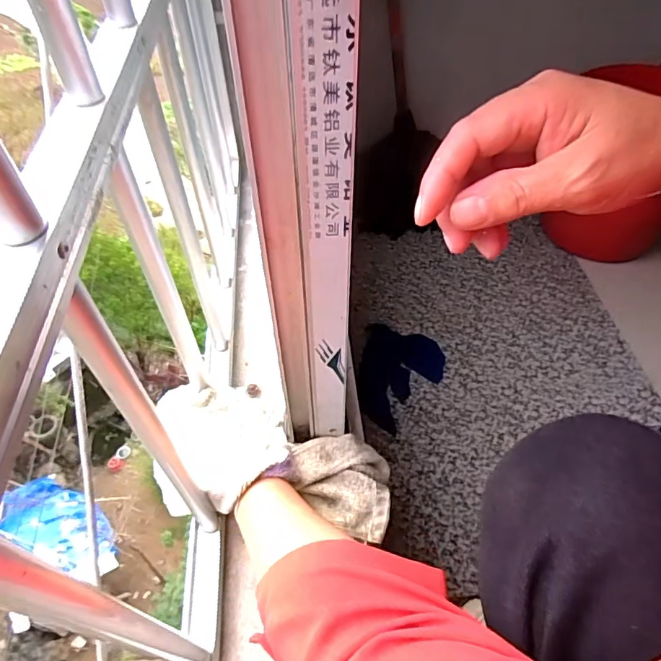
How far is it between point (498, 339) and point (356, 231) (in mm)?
470

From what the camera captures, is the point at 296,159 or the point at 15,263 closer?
the point at 15,263

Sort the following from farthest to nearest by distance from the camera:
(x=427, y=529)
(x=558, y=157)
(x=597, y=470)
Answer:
(x=427, y=529), (x=597, y=470), (x=558, y=157)

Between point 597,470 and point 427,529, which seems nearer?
point 597,470

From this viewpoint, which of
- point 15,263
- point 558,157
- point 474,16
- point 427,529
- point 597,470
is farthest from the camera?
point 474,16

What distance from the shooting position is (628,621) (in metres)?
0.213

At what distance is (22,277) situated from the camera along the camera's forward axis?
0.612ft

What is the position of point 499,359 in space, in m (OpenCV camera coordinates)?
(0.363, 0.063, 1.022)

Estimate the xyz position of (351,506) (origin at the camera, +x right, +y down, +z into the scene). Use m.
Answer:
(0.019, 0.163, 0.443)

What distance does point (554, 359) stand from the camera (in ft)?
3.344

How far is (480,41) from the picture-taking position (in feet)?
4.141

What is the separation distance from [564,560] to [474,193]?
0.179m

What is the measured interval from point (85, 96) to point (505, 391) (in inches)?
35.17

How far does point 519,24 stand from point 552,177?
1.336 metres

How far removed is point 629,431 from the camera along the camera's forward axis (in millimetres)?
261

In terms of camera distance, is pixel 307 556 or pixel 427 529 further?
pixel 427 529

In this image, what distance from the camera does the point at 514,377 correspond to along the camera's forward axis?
0.989m

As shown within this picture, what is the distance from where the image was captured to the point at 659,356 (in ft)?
3.387

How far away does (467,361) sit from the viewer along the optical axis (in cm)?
101.9

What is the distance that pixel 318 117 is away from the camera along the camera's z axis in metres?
0.237

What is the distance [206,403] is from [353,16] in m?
0.357

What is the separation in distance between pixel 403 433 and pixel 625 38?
1284 mm

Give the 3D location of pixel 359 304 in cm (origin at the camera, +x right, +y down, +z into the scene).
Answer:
(6.8, -6.0, 111.4)
